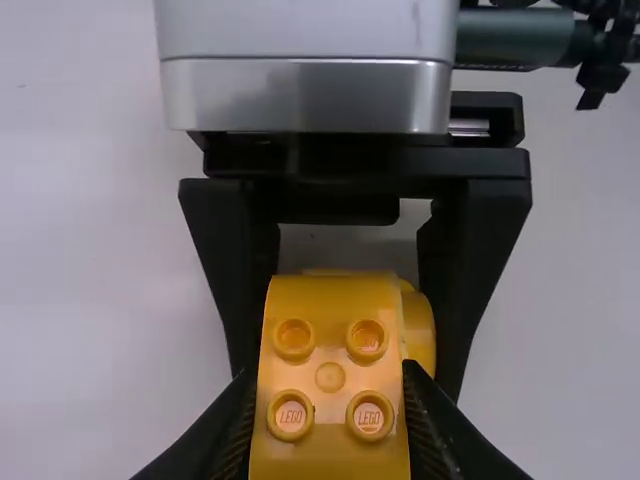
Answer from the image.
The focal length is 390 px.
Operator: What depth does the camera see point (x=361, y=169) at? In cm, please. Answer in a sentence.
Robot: As far as I can tell, point (x=361, y=169) is 10.5 centimetres from the camera.
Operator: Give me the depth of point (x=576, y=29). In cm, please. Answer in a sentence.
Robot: From where the picture was taken, point (x=576, y=29) is about 8.1 centimetres away.
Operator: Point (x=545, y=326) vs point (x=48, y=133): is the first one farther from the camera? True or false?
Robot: false
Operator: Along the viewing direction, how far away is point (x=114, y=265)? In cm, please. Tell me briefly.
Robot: The range from the camera to point (x=114, y=265) is 17.2 centimetres.
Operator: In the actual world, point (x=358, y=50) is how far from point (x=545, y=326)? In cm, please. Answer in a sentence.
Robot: The real-world distance between point (x=358, y=50) and point (x=545, y=326) is approximately 14.6 centimetres.
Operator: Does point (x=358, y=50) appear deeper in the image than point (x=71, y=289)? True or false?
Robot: false
